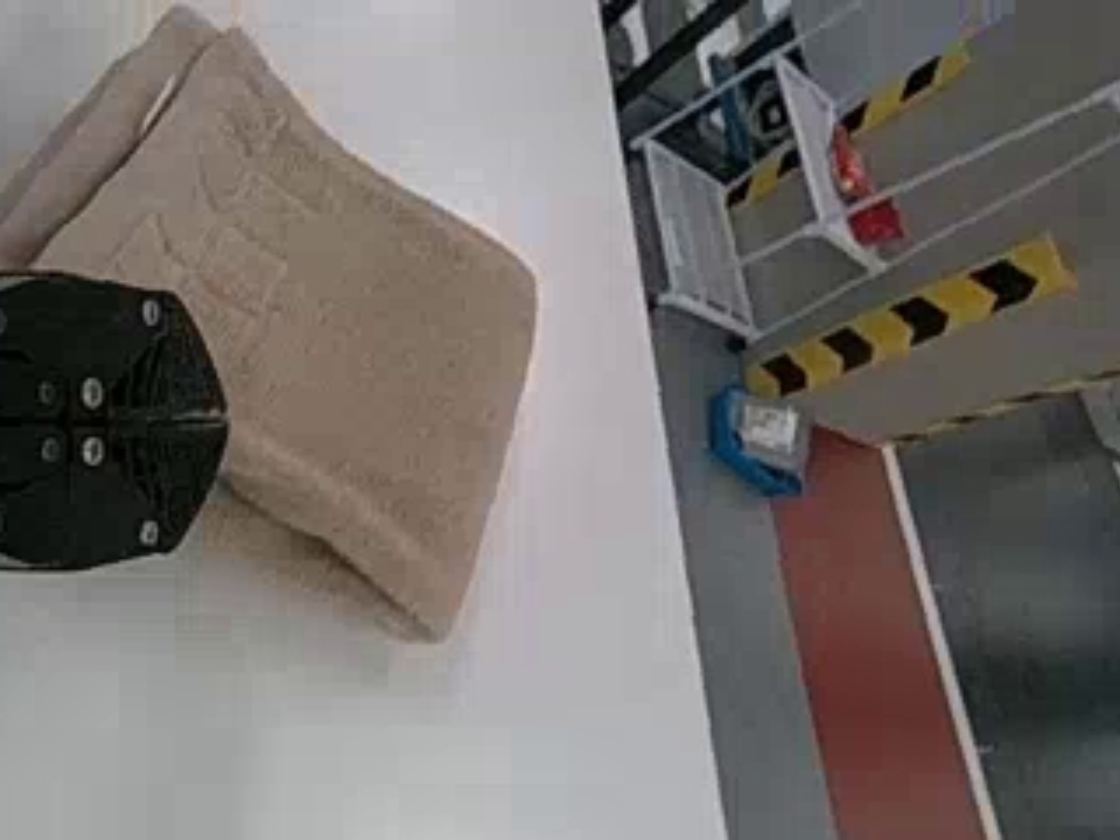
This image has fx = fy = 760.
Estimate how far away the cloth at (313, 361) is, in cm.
26.9
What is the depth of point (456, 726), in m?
0.304
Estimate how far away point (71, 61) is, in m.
0.297
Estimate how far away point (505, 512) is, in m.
0.360
